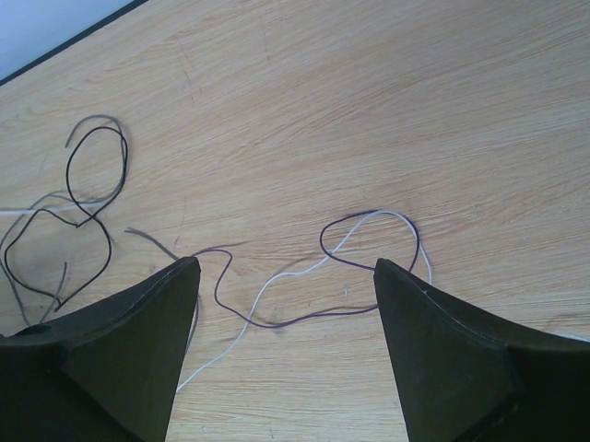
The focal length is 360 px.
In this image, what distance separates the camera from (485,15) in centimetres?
30.0

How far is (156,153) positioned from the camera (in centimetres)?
42.4

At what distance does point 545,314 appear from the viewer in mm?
254

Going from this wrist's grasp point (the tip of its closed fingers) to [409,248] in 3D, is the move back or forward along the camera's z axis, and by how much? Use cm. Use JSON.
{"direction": "forward", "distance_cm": 14.9}

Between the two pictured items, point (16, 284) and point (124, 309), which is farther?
point (16, 284)

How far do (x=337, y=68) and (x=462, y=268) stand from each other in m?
0.215

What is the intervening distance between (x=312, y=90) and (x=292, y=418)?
1.000 ft

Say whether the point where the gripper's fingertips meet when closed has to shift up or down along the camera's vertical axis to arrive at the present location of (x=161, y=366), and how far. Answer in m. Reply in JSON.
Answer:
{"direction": "down", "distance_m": 0.025}

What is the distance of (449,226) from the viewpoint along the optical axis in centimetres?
28.8

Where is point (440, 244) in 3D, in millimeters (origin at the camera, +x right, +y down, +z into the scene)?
(114, 17, 289)

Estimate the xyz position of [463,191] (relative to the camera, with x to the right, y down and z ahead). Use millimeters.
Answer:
(132, -26, 287)

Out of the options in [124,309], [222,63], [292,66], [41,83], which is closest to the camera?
[124,309]

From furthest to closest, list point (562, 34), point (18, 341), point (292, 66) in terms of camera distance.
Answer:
point (292, 66) → point (562, 34) → point (18, 341)

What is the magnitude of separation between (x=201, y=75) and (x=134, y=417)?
39.7 centimetres

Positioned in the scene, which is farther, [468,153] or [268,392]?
[268,392]

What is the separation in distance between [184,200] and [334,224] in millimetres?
174

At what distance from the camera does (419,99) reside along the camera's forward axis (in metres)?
0.312

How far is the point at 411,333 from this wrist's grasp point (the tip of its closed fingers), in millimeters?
62

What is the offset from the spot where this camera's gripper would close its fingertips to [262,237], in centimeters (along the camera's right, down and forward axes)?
(-2.8, -0.4, 20.4)

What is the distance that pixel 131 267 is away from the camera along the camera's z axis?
1.358 ft

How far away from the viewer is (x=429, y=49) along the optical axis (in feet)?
1.032

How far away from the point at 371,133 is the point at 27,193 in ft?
1.611

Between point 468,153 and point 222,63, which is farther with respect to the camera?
point 222,63

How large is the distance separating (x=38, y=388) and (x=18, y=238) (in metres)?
0.567

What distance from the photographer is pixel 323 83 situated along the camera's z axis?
0.351 m

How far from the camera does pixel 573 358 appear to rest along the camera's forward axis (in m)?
0.043

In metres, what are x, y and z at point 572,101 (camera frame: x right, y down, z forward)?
(0.205, -0.091, 0.266)
